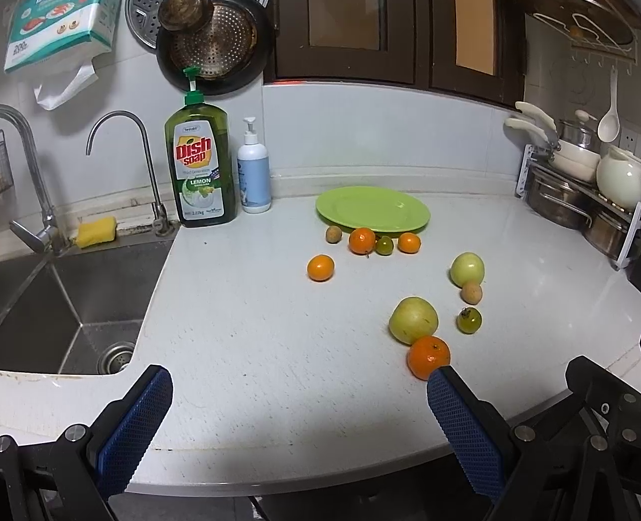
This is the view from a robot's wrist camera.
distance from the large orange at pixel (427, 357) to the dish soap bottle at pixel (202, 175): 45.6 cm
the spot at pixel (234, 207) / the spot at pixel (280, 24) distance: 43.9 cm
closer to viewer the white pump bottle at pixel (253, 173) vs the large orange at pixel (427, 357): the large orange
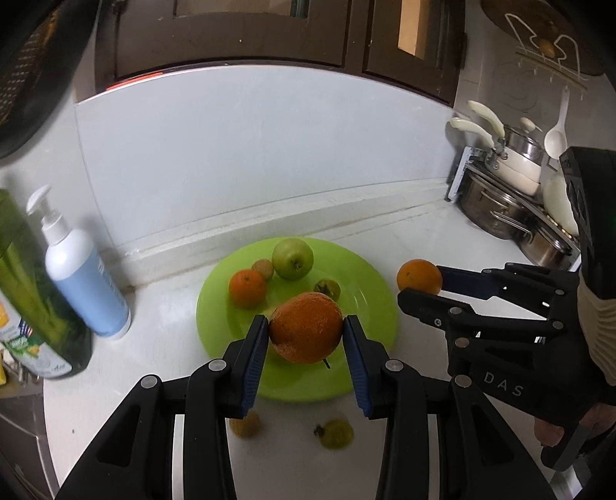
distance from the counter at pixel (423, 239) to the large orange at pixel (305, 327): 38.0 cm
the green plate at pixel (369, 307) / the green apple at pixel (292, 257) distance: 10.7 cm
closer to viewer the counter at pixel (423, 239) vs the spot at pixel (240, 131): the spot at pixel (240, 131)
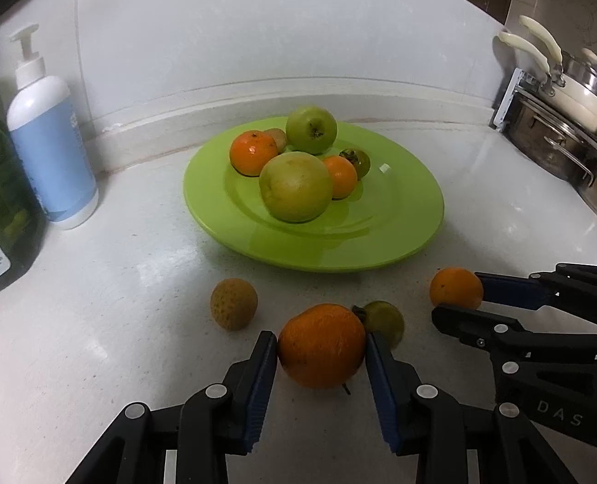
distance from the green apple at pixel (311, 130) to the green plate at pixel (214, 213): 12.5 cm
the large orange at pixel (321, 345) / the brown round fruit at pixel (234, 304) distance: 5.6 cm
closer to viewer the brown round fruit at pixel (234, 304) vs the large orange at pixel (321, 345): the large orange
